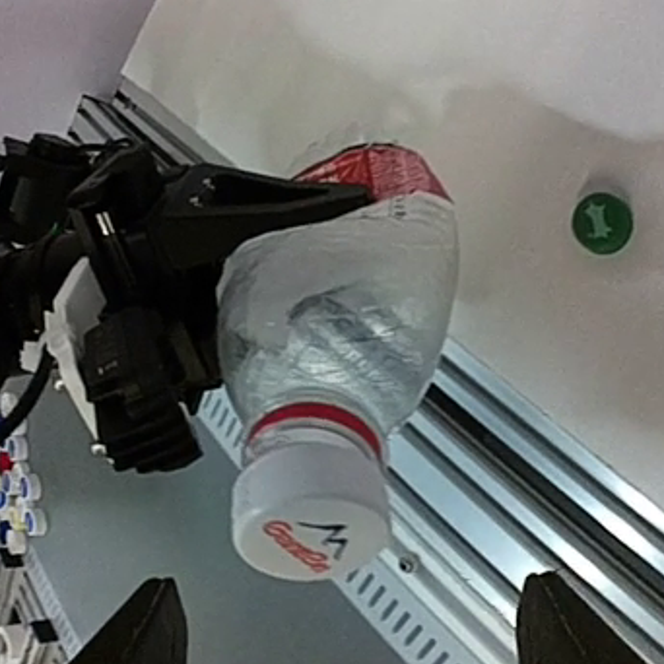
Q1. If the camera were focused on the bottle @ [332, 307], would switching to the white cap @ [311, 511] mean focusing farther away?
A1. no

Q2. Making a collage where they overlap and the real depth order is kept, which of the white cap @ [311, 511] or the bottle @ [332, 307] goes behind?
A2. the bottle

Q3. To widen the gap between the bottle @ [332, 307] and the green cap @ [600, 216] by moving only the green cap @ [600, 216], should it be shoved left or right in the image?
A3. right

Q4. Suppose the picture is spun 180°: on which side of the green cap @ [600, 216] does the bottle @ [332, 307] land, left or right?
A4. right

Q5. Using top-left origin pixel coordinates, which of the white cap @ [311, 511] or the green cap @ [600, 216] has the maximum vertical coordinate?
A5. the white cap

